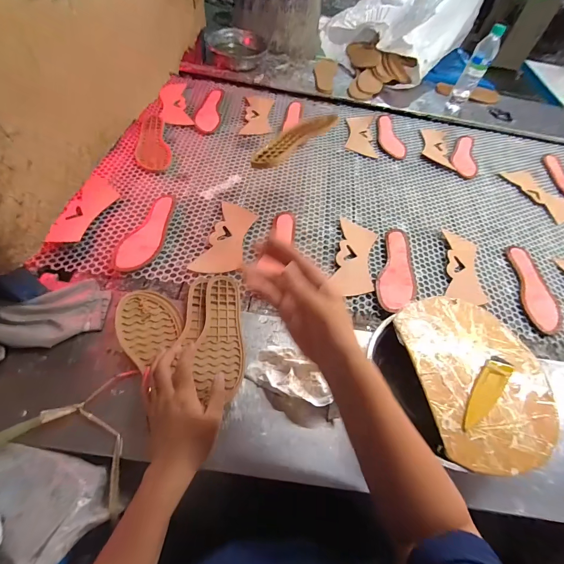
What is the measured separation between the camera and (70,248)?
0.595m

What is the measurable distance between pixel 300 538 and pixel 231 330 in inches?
11.78

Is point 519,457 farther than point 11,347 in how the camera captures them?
No

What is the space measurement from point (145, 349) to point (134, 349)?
0.049 feet

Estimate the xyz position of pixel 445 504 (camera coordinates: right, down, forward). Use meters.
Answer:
(0.160, 0.219, 0.302)

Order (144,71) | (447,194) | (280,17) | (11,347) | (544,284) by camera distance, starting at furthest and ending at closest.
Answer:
(280,17)
(447,194)
(544,284)
(144,71)
(11,347)

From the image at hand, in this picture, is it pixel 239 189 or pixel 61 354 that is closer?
pixel 61 354

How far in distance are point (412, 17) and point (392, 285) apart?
97.8 cm

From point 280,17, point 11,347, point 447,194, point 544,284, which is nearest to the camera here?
point 11,347

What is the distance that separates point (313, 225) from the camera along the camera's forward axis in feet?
2.281

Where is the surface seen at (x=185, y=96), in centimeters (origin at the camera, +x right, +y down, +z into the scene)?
(-28.5, -55.2, 91.3)

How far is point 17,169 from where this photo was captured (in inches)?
15.13

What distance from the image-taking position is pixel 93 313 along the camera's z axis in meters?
0.488

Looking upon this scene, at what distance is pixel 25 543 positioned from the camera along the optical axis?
32.2cm

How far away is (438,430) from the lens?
0.391 metres

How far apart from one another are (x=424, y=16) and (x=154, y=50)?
907 mm

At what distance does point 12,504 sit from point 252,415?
0.279 meters

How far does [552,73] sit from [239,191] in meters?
1.531

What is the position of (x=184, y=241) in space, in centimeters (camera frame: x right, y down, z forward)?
(-19.9, -8.3, 62.8)

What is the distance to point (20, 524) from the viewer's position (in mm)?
331

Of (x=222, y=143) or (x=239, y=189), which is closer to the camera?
(x=239, y=189)

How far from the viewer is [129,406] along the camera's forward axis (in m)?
0.425

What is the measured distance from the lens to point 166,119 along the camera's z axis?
844 millimetres
